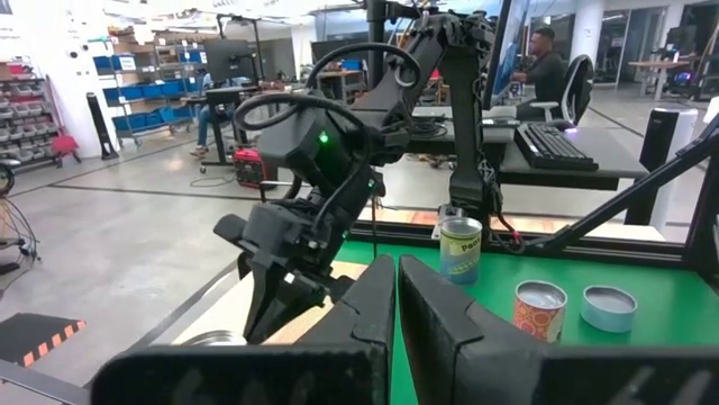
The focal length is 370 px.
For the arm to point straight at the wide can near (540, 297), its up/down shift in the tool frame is 22.4 centimetres down.
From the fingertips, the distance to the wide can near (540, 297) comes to 44.9 centimetres.
